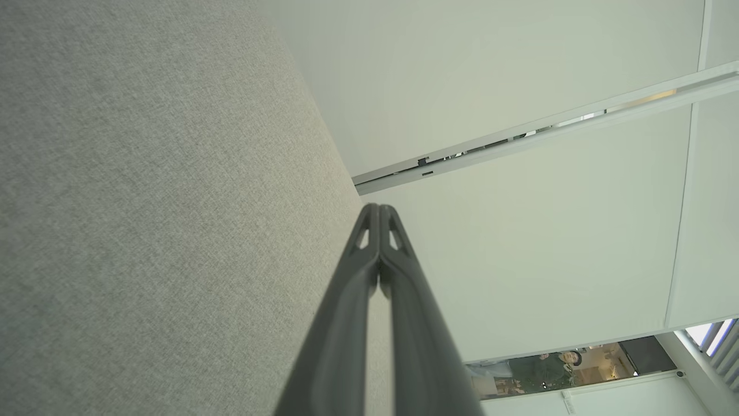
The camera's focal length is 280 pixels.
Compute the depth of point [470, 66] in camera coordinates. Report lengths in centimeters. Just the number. 72.4
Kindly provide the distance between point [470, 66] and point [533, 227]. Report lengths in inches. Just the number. 21.5
